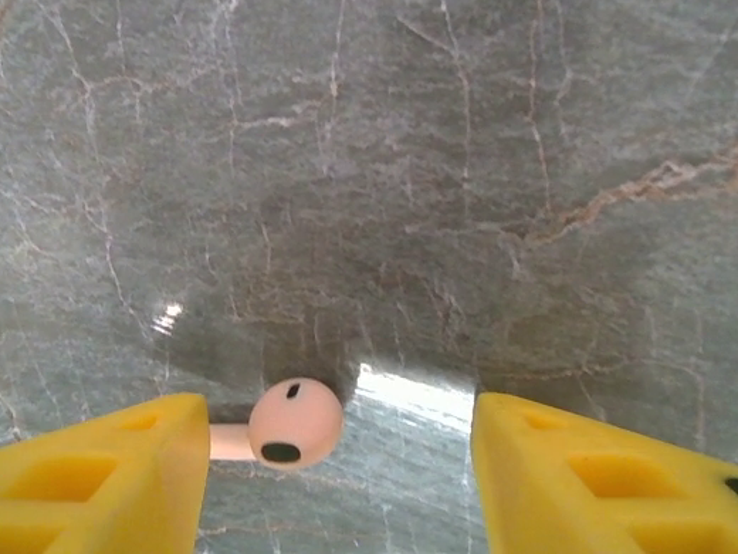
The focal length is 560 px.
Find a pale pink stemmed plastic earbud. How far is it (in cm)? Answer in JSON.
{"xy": [295, 426], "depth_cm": 8.6}
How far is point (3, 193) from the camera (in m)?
0.103
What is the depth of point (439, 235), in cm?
8.7
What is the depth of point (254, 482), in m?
0.108
